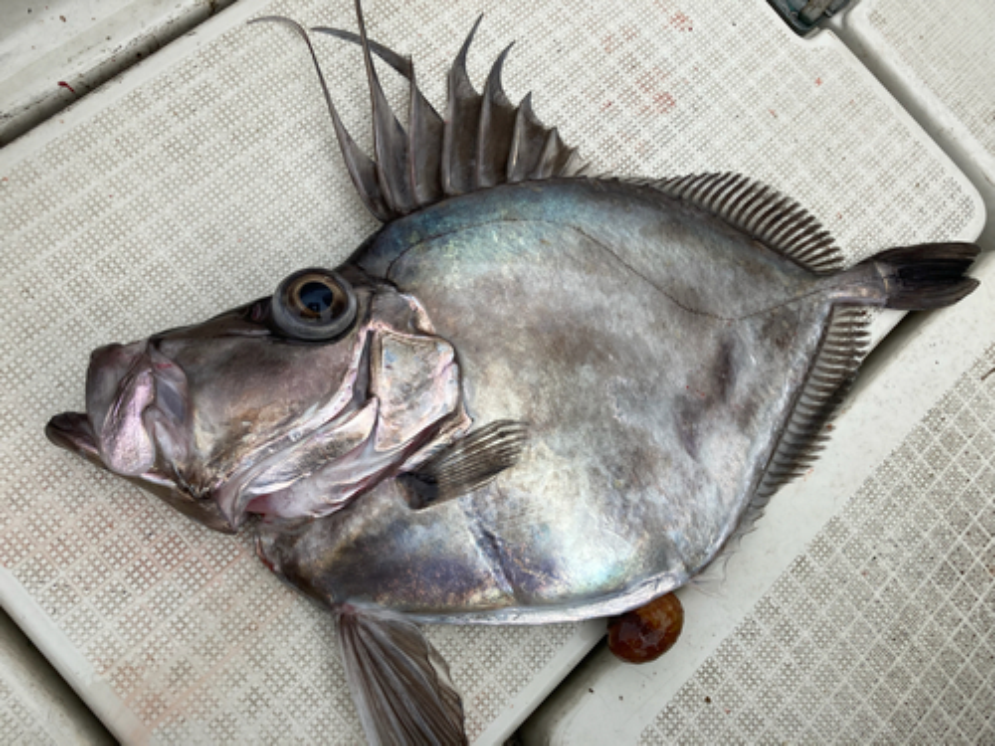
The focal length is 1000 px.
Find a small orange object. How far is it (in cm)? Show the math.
Location: (647, 629)
Edges: (611, 651), (683, 607)
Span in the image = √((683 - 611)² + (651 - 607)²) = 84 px
Physical span ≈ 4.0 cm
Depth = focal length · physical span / span in the image = 1000 · 4.0 / 84 = 47.6 cm
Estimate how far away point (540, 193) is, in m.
0.448
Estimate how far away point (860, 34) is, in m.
0.601
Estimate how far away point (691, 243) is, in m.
0.462
